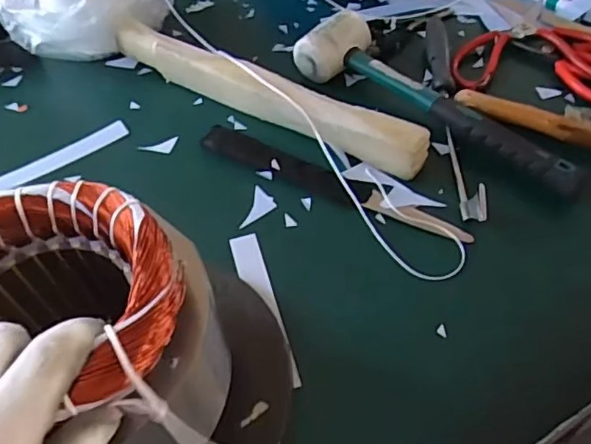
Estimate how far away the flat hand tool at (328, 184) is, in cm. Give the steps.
Edges: (207, 136), (472, 242)
Real size across the line of sight ≈ 23.7 cm
Size in pixels = sqrt((472 - 207)^2 + (242 - 136)^2) = 285 px
Focal length ≈ 560 px
Depth = focal length * real size / size in pixels = 560 * 23.7 / 285 = 46.6 cm
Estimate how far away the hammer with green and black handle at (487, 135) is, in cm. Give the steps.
Edges: (297, 42), (583, 176)
Real size across the line of sight ≈ 27.9 cm
Size in pixels = sqrt((583 - 297)^2 + (176 - 42)^2) = 316 px
Depth = focal length * real size / size in pixels = 560 * 27.9 / 316 = 49.4 cm
